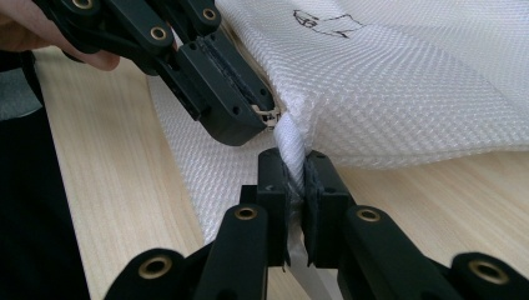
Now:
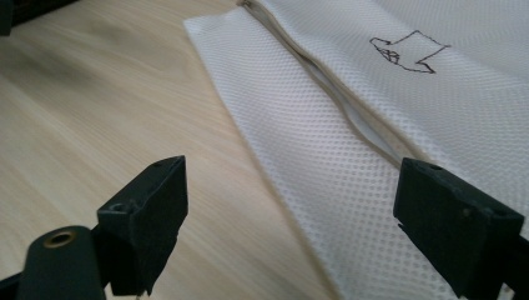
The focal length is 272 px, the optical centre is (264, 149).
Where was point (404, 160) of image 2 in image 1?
on the gripper
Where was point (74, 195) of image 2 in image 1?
hidden
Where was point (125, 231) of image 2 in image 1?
on the gripper
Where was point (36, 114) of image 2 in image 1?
hidden
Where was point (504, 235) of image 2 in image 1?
on the gripper
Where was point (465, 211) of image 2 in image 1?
on the gripper
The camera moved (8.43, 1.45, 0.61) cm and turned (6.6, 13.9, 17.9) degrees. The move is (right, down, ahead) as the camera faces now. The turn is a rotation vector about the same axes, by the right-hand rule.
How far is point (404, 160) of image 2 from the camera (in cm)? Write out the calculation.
Match in image 1: it moves with the camera, so can't triangulate
Depth by eye ≈ 9.0 cm
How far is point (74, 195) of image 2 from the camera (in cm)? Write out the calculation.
Match in image 1: hidden, so can't triangulate
Depth by eye ≈ 16.0 cm
